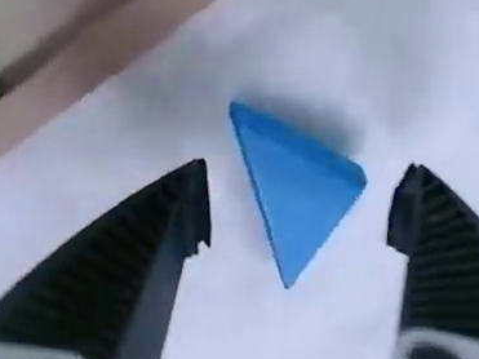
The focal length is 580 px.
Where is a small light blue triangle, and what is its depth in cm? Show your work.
Location: (297, 181)
Endpoints: (254, 197), (358, 164)
Apparent size = √((358 - 254)² + (197 - 164)²) = 109 px
Actual size ≈ 2.4 cm
Depth = focal length × actual size / apparent size = 580 × 2.4 / 109 = 12.8 cm
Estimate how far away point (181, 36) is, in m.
0.12
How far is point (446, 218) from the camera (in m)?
0.10
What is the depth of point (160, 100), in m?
0.13
